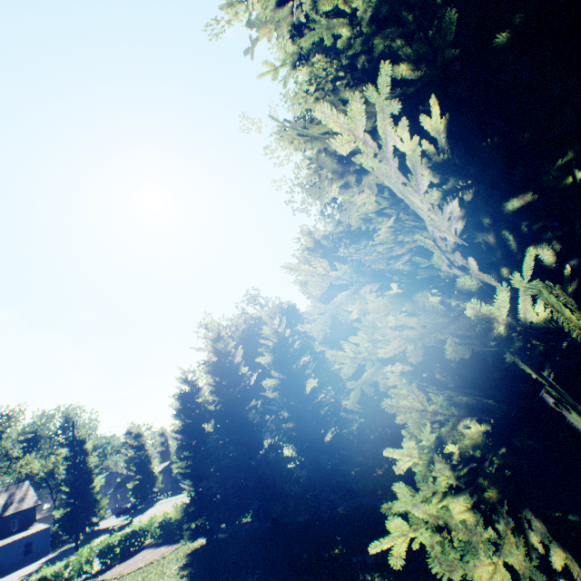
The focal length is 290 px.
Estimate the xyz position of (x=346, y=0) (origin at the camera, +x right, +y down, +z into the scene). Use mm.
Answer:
(1071, -5566, 5574)

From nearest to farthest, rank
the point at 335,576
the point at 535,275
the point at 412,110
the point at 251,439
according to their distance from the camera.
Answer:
1. the point at 535,275
2. the point at 412,110
3. the point at 335,576
4. the point at 251,439

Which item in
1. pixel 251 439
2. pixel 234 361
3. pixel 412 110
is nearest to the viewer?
pixel 412 110

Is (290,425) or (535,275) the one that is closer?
(535,275)

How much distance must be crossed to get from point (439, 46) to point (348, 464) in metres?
17.4

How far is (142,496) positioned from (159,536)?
1779 inches

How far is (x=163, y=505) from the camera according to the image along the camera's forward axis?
162 ft

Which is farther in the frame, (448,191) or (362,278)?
(362,278)

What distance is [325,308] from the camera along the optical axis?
4785mm

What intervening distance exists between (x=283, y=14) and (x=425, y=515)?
12.5 m

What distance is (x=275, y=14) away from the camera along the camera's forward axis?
884 cm

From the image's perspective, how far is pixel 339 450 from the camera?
660 inches

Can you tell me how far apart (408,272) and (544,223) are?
1.92 meters

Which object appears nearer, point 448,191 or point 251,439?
point 448,191

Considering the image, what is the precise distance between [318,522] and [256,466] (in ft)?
17.6

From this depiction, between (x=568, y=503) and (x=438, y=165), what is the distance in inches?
170

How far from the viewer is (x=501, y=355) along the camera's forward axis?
5.91m

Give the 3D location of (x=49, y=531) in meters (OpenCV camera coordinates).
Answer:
(-36.09, 36.09, 43.50)

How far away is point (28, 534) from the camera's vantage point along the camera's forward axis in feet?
137

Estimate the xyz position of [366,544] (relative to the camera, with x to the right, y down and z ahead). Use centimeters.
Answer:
(309, 1034, 1184)

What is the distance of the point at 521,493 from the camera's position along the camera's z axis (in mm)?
3725

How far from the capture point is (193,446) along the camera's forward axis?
21406 mm

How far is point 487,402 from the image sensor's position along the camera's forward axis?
4.10m
